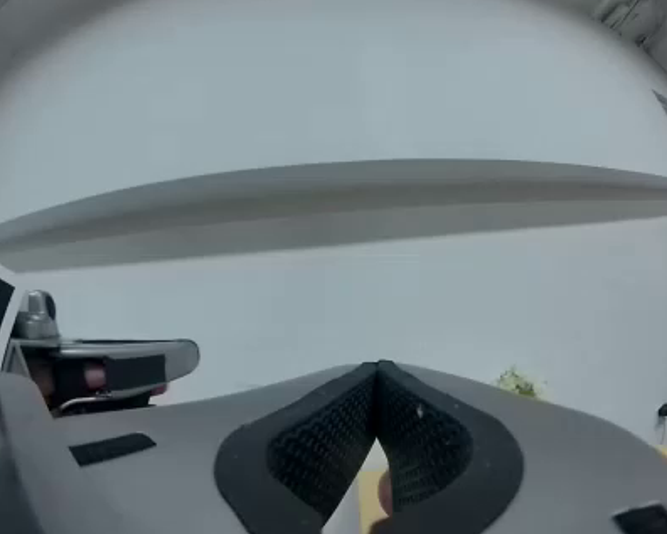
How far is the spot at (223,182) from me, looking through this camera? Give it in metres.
0.578 m
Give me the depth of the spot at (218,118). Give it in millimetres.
536 mm
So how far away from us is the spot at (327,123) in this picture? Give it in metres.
0.551 m
